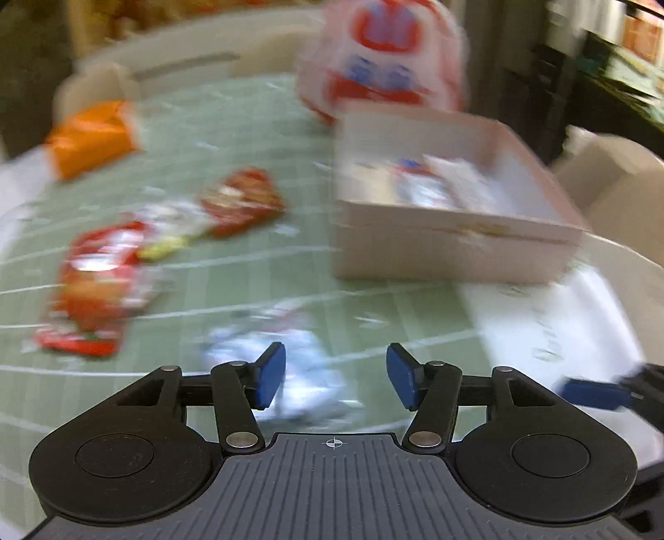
Pixel (x=420, y=350) nearer to the lens than pixel (x=144, y=115)? yes
How far does pixel (x=241, y=236) lie from the point of view of this shot? ~10.2 inches
How much distance separates the camera from pixel (x=143, y=293)? ~8.4 inches
is pixel (x=442, y=339) nearer to camera compared to pixel (x=260, y=251) yes
Work out how far pixel (x=364, y=234) is from the camera's viewpoint. ~7.7 inches
Now find how far pixel (x=420, y=350) is from pixel (x=260, y=251). ~5.7 inches
